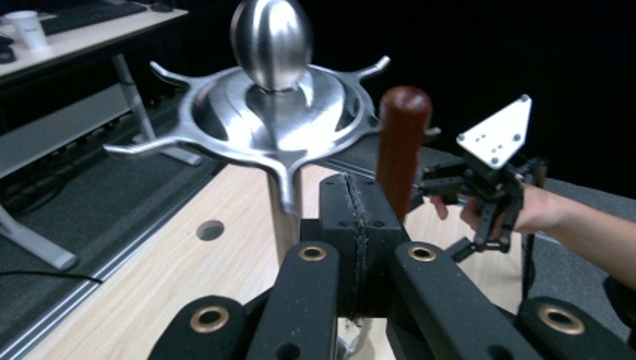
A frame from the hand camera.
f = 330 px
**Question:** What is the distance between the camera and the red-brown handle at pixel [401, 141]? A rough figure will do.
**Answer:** 14 cm

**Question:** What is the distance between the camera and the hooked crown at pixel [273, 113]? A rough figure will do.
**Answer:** 13 cm

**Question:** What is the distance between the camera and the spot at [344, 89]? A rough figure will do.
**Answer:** 14 cm

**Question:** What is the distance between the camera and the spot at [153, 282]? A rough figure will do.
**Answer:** 51 cm

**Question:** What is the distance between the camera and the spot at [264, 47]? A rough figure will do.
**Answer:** 12 cm

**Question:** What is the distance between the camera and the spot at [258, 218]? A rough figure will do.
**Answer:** 61 cm

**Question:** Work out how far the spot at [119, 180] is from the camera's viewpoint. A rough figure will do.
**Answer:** 171 cm

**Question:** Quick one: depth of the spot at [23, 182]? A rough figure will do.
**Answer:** 169 cm

